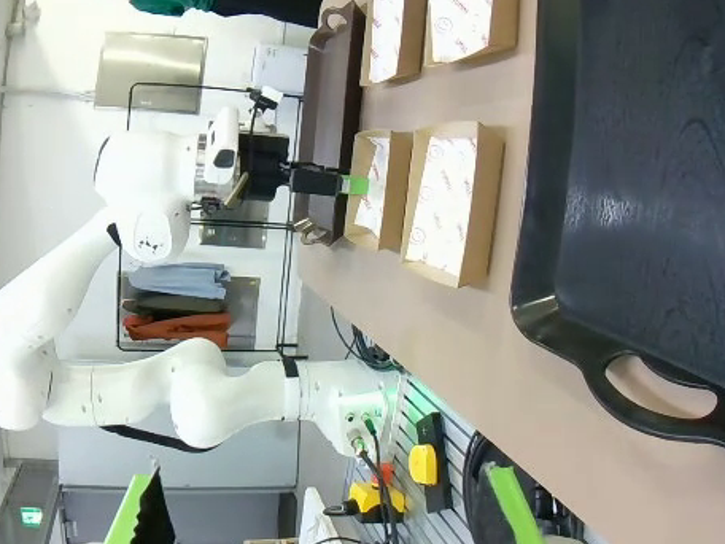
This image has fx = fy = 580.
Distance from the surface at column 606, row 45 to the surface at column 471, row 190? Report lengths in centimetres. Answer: Approx. 17.9 cm
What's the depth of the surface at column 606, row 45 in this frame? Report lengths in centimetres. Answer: Approx. 34.6 cm
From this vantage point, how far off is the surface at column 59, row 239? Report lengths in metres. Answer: Approx. 3.868 m
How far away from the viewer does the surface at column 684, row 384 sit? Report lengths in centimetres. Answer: Approx. 27.7 cm
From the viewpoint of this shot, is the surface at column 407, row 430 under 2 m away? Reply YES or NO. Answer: YES
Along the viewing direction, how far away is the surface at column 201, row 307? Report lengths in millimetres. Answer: Approx. 4139 mm
